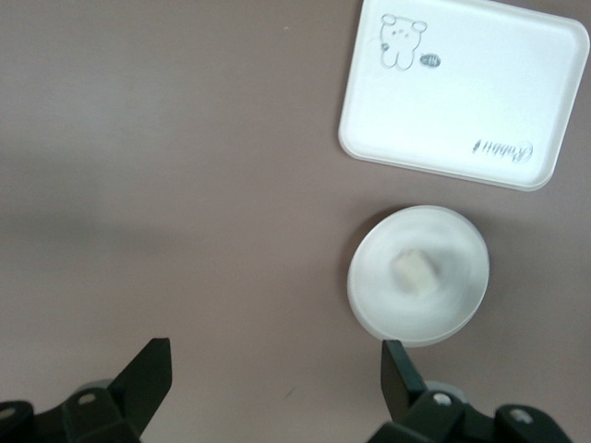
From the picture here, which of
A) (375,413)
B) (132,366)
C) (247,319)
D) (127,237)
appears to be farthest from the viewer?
(375,413)

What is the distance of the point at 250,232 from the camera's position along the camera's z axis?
49.1 cm

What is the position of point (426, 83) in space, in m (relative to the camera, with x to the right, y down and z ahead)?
(0.167, -0.186, 0.466)

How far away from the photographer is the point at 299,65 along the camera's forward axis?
0.46 meters

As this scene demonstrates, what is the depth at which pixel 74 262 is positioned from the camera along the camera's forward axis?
1.580 feet

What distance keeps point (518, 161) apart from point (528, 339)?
0.901 feet

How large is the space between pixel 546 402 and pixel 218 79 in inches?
27.41

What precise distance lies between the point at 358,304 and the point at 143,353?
396 millimetres

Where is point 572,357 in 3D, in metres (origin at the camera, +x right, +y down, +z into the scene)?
(0.433, 0.208, 0.559)

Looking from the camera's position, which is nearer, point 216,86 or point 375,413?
point 216,86

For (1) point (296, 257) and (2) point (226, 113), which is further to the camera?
(1) point (296, 257)

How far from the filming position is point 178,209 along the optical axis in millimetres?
479

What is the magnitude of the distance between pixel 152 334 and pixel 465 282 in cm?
45.5

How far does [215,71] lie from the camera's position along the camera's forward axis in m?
0.45

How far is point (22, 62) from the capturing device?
1.427ft

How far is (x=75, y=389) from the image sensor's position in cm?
51.3

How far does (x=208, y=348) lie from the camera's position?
0.52 meters

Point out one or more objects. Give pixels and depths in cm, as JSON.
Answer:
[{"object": "plate", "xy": [380, 295], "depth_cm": 51.3}]
